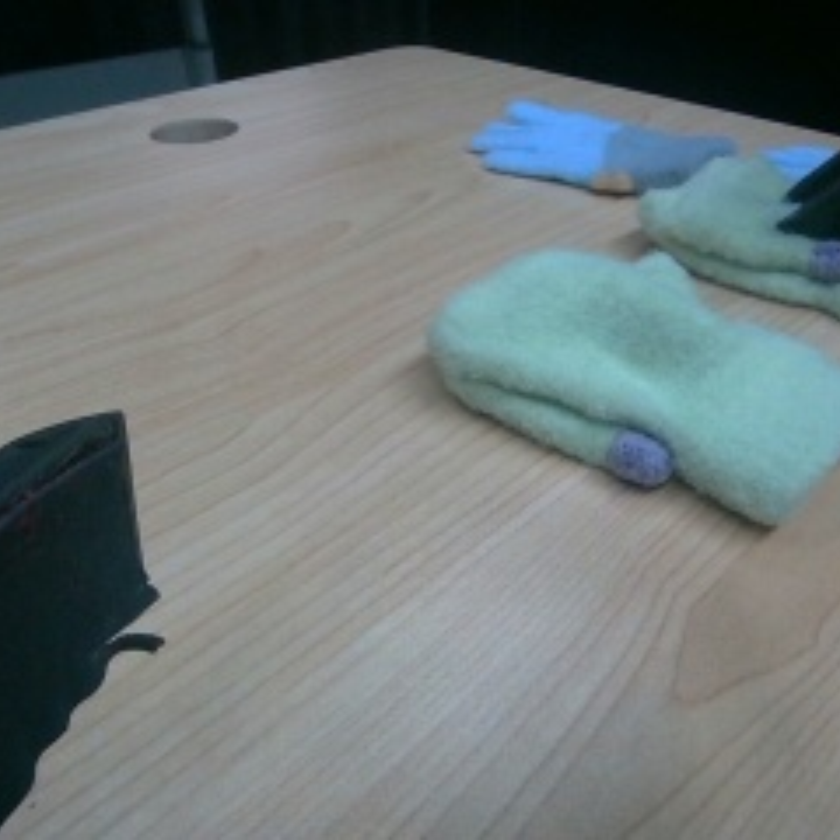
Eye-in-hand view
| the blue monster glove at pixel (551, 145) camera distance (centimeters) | 37.9 |
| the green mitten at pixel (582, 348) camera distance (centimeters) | 20.4 |
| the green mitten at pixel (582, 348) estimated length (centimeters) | 10.5 |
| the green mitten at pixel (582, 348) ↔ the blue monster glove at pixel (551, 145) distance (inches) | 8.4 |
